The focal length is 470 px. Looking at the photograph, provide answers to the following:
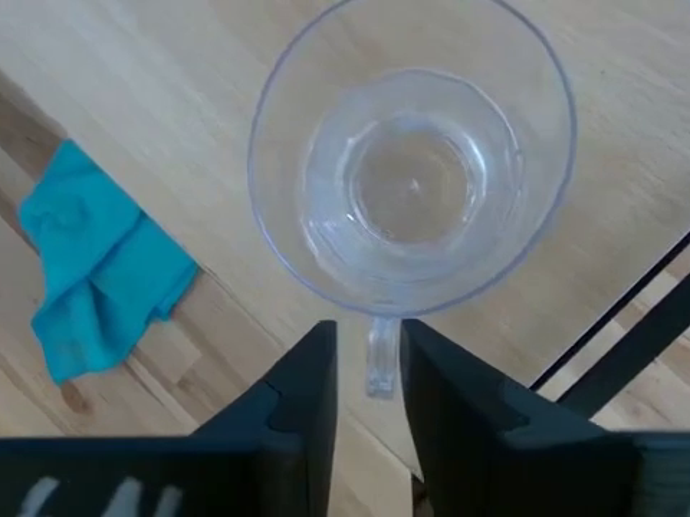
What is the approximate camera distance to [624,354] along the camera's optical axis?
143mm

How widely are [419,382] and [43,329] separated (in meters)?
0.383

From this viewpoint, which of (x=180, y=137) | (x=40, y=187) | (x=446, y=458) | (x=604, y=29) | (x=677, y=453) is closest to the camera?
(x=677, y=453)

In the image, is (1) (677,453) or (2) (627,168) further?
(2) (627,168)

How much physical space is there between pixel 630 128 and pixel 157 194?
191mm

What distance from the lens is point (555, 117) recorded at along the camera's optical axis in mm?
173

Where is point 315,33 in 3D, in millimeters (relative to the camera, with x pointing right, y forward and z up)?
(-12, 191, 93)

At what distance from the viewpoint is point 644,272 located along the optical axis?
17.0 centimetres

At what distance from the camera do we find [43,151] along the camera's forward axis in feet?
1.245

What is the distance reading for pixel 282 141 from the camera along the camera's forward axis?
194mm

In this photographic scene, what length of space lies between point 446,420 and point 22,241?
0.426m

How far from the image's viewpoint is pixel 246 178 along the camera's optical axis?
7.76 inches

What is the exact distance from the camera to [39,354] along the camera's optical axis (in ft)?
1.259

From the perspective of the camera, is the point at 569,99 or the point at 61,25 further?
the point at 61,25

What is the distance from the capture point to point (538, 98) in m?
0.173

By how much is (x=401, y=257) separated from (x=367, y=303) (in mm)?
23

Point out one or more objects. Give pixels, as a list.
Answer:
- small clear glass cup (414, 160)

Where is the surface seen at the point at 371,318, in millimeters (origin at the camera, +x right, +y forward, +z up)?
(11, 192, -25)
